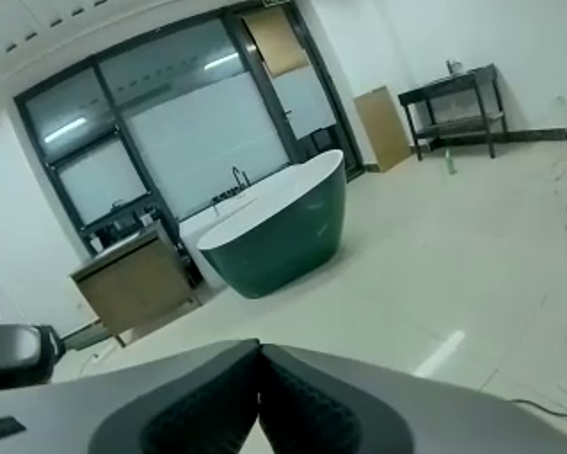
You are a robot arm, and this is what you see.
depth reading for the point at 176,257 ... 6.9ft
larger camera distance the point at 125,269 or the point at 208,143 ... the point at 208,143
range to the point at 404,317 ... 4.0ft
